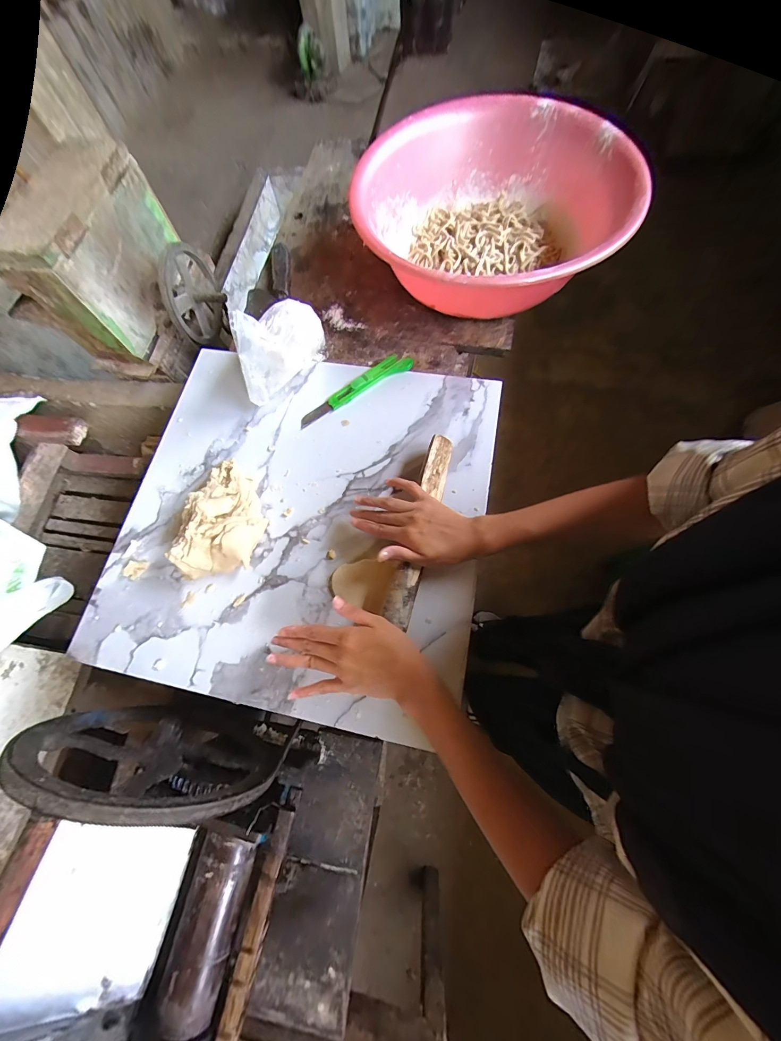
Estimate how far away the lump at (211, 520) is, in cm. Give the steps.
Opposite edges: (237, 466), (185, 577)
Physical span ≈ 16.0 cm
Apparent span = √((237 - 185)² + (577 - 466)²) = 123 px
Focal length ≈ 340 px
Depth = focal length × physical span / apparent span = 340 × 16.0 / 123 = 44.2 cm
